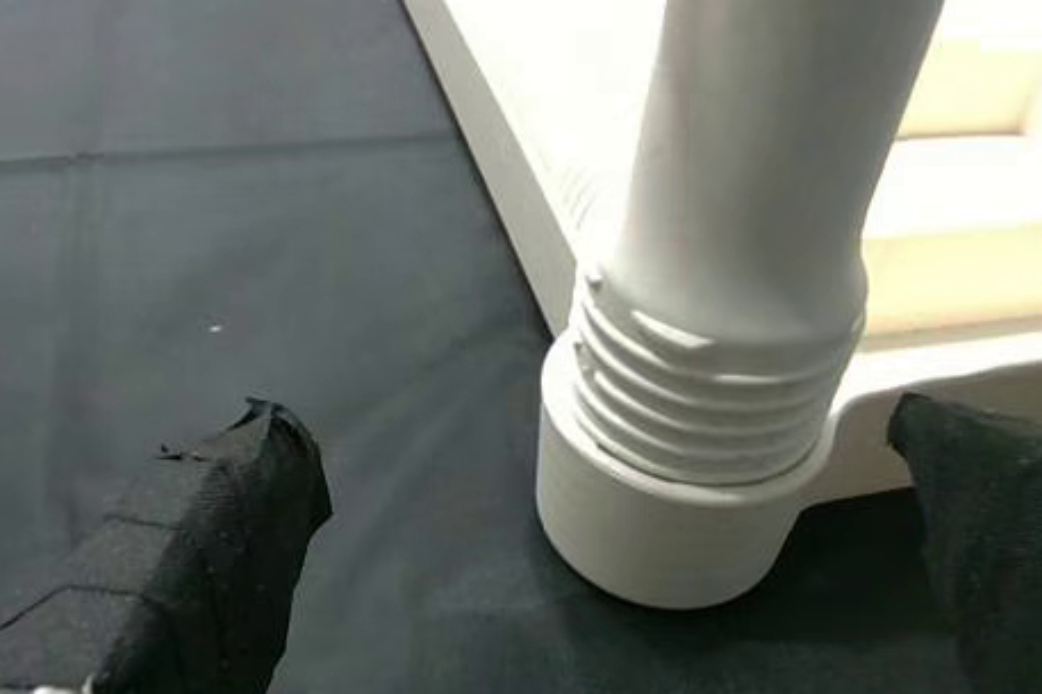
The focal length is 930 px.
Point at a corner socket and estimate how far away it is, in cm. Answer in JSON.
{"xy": [672, 517], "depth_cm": 15.3}
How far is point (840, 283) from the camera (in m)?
0.132
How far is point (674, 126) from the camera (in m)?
0.122
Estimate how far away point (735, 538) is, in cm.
15.7
